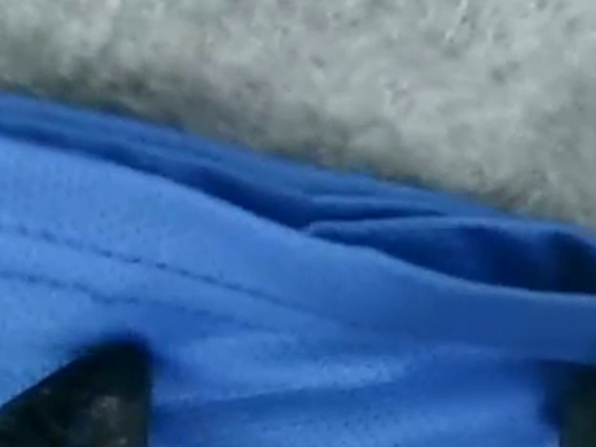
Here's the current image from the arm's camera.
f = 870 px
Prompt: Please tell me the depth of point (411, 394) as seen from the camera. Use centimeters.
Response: 13.8 cm

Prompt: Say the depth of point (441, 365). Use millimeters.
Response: 136 mm

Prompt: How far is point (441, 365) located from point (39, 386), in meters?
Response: 0.061 m

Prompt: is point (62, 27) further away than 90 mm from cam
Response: Yes

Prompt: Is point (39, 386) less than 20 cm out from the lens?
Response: Yes

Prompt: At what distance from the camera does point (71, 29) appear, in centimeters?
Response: 11.5 cm

